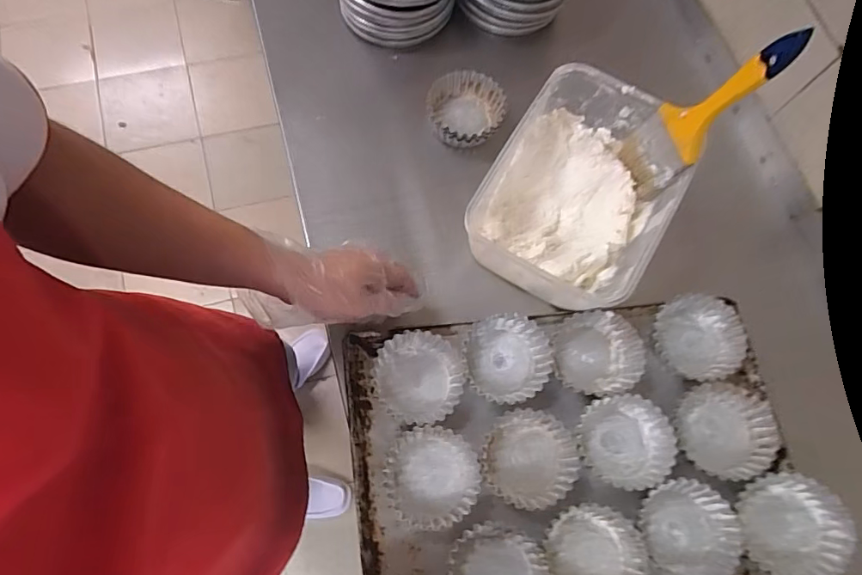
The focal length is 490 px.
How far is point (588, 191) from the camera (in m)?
0.533
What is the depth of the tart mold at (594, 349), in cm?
55.1
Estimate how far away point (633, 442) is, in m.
0.511
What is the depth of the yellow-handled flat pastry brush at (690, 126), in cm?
51.2
